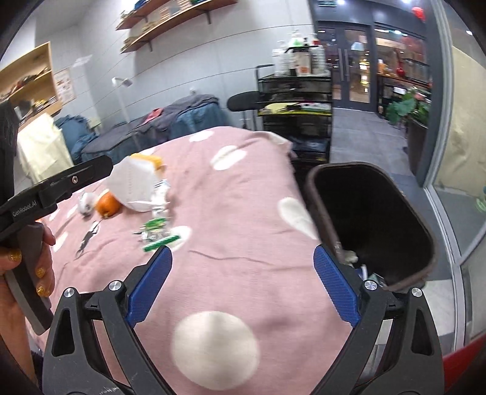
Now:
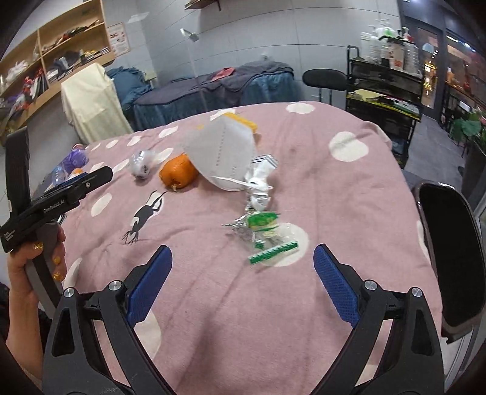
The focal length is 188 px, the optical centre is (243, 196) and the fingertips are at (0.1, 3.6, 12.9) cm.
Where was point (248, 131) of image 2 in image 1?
[149, 164]
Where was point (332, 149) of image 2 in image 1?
[214, 162]
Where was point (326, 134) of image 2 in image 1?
[213, 152]
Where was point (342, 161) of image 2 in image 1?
[220, 170]
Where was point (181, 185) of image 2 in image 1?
[110, 213]
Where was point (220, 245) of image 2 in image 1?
[132, 247]
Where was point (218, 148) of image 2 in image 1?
[128, 181]
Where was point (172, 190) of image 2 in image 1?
[105, 218]
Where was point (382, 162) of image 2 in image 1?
[256, 161]
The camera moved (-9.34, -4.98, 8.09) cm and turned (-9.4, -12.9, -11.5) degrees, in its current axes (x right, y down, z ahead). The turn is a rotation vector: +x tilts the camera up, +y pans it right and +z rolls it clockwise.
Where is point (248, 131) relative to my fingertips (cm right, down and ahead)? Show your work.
Same point in image 1: (149, 164)
Lens distortion: too large to triangulate
Depth by eye: about 26.8 cm
Right of the camera: about 0.8 cm
Down from the camera: about -9.8 cm
Offset = (right, down, depth) - fingertips = (0.8, -9.8, 26.8) - (0.1, 3.6, 12.9) = (0.7, -13.4, 13.9) cm
Would closing now pinch that exact spot? no
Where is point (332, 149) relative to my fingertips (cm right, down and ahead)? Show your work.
Same point in image 1: (214, 162)
Lens distortion: too large to triangulate
Depth by eye: about 25.6 cm
Right of the camera: about 13.6 cm
Down from the camera: about -7.3 cm
Offset = (right, down, depth) - fingertips = (13.6, -7.3, 25.6) - (0.1, 3.6, 12.9) = (13.5, -10.9, 12.7) cm
Would closing now pinch that exact spot? no
